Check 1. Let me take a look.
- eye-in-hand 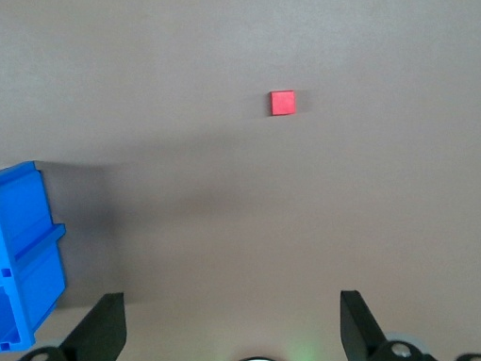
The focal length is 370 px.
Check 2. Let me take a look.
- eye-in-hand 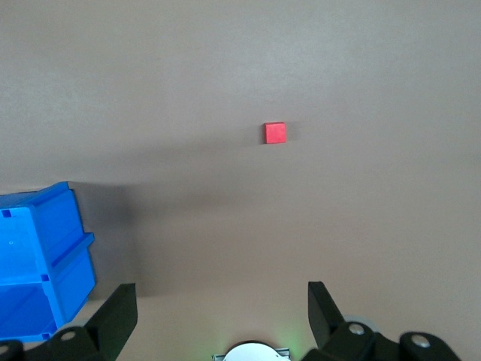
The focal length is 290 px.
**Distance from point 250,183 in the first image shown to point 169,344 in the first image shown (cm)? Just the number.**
35.9

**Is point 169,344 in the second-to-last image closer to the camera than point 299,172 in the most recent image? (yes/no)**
No.

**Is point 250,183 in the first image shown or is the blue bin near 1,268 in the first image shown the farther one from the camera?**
point 250,183 in the first image shown

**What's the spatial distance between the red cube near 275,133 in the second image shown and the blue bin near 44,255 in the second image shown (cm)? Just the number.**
43.1

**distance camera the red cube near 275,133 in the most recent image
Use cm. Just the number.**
52.3

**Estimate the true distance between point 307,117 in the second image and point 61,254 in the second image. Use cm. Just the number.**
51.6

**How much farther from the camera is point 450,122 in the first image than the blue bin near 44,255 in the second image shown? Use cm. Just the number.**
13.0

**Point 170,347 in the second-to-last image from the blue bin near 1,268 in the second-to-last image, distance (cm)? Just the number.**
35.0

